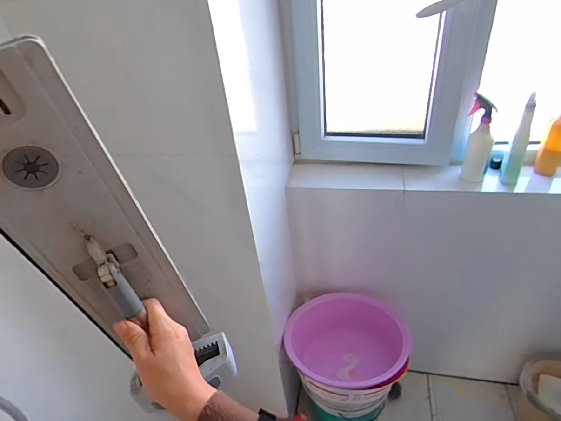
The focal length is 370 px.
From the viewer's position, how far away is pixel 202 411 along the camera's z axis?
396 millimetres

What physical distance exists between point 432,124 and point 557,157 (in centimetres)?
34.0

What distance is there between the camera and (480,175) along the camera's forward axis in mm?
1037

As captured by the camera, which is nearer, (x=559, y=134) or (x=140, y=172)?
(x=140, y=172)

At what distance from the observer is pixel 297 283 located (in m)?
1.39

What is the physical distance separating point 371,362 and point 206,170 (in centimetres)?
87.9

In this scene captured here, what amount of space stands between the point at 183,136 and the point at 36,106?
1.446 ft

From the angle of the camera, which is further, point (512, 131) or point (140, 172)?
point (512, 131)

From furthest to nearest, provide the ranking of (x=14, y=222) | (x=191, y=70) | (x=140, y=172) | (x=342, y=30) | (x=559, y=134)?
(x=342, y=30)
(x=559, y=134)
(x=140, y=172)
(x=191, y=70)
(x=14, y=222)

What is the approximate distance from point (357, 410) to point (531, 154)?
2.938ft

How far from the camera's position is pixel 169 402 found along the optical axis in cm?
40.3

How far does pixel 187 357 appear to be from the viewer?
1.422 feet

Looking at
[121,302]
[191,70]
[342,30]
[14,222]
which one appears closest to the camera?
[14,222]

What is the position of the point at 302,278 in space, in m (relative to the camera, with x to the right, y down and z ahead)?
(0.081, 0.259, 1.410)

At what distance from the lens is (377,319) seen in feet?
4.15

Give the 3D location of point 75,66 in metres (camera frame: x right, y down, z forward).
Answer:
(-0.378, -0.265, 0.682)

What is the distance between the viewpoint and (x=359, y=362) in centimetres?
124.1

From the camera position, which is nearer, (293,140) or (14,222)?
(14,222)

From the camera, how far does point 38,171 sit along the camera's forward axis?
324mm

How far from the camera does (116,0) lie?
0.61 metres

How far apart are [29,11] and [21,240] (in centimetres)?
49.2

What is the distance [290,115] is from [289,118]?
0.049 ft

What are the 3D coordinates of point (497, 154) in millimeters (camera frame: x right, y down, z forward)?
(619, -160, 1068)
